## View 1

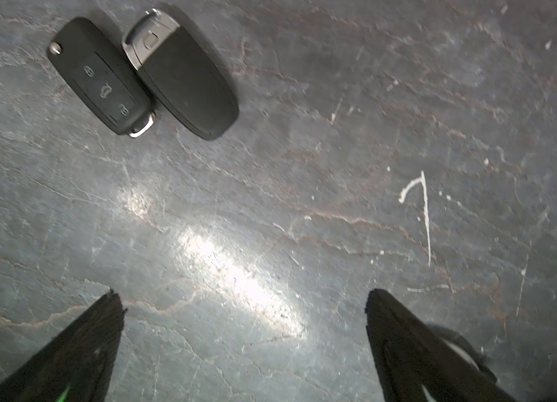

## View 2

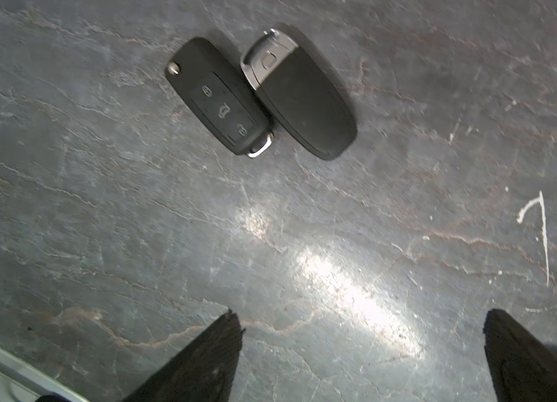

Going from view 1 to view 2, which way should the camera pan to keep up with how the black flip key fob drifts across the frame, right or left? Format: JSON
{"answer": "right"}
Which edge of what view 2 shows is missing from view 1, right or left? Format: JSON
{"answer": "left"}
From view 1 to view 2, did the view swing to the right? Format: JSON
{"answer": "no"}
